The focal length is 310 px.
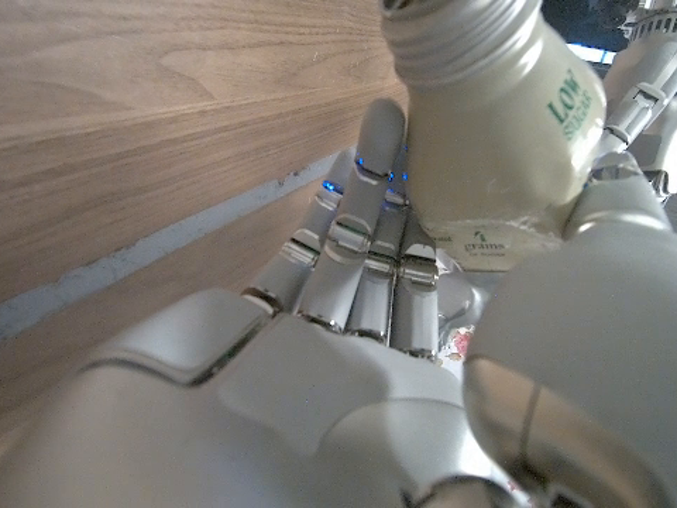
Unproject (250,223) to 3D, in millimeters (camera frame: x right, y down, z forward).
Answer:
(-80, -26, 303)

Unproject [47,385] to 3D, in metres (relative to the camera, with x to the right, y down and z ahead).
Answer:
(-0.164, 0.070, 0.196)

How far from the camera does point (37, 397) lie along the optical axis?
0.192m

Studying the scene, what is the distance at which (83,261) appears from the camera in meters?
0.192

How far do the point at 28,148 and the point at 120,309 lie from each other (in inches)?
3.89

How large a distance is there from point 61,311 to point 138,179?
0.079 m

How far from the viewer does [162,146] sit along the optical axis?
21.0 centimetres

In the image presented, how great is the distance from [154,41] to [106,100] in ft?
0.135

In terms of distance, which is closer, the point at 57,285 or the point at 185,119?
the point at 57,285

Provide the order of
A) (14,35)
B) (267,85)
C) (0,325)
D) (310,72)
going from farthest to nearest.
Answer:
(310,72) > (267,85) > (0,325) > (14,35)

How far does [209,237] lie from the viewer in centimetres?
26.6

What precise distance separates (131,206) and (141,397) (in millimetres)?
181

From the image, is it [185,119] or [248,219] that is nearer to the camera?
[185,119]

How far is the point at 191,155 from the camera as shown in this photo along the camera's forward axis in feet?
0.752

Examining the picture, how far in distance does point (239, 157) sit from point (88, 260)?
0.122 m

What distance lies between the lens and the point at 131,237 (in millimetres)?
211

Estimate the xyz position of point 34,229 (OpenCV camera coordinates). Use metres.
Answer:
(-0.146, -0.011, 0.169)

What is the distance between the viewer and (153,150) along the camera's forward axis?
0.206 m

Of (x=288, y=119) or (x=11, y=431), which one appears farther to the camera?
(x=288, y=119)

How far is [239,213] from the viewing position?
11.25 inches

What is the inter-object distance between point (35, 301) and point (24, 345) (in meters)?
0.022

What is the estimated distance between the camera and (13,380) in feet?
0.592

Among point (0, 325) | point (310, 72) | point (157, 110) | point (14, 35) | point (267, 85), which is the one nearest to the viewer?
point (14, 35)
